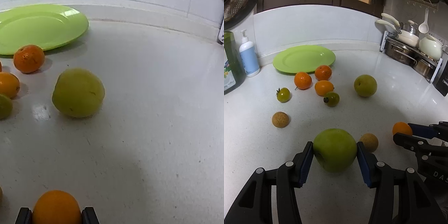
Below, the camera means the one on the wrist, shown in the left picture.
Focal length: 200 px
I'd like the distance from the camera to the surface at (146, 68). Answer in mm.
315 mm.

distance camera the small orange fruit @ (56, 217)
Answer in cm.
9.4 cm.

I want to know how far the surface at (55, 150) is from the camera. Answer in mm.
173 mm.

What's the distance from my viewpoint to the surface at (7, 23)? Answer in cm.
37.0 cm.

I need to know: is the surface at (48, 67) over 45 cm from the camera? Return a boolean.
False

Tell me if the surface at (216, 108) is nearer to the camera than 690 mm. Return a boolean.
True

